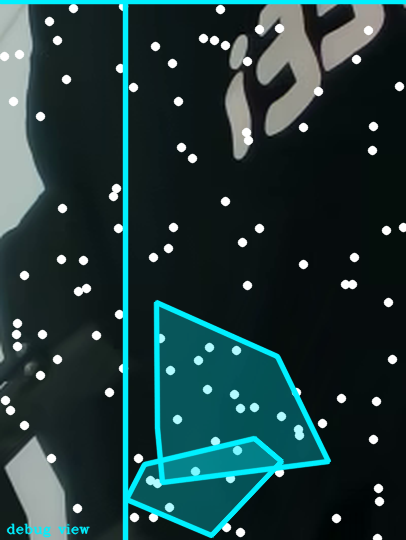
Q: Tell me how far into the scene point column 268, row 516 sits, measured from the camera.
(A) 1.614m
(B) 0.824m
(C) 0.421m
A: C
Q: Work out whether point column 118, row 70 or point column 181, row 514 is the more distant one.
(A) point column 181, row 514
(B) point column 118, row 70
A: B
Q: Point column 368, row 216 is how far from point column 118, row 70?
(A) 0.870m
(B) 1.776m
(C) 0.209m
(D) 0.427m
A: C
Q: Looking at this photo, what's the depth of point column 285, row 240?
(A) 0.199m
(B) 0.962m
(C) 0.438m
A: C
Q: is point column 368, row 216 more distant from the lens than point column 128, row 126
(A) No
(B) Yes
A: A
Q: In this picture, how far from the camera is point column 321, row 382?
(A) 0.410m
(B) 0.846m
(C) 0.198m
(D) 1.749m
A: A
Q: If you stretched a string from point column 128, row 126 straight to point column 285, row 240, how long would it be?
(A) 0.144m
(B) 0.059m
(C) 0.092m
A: A
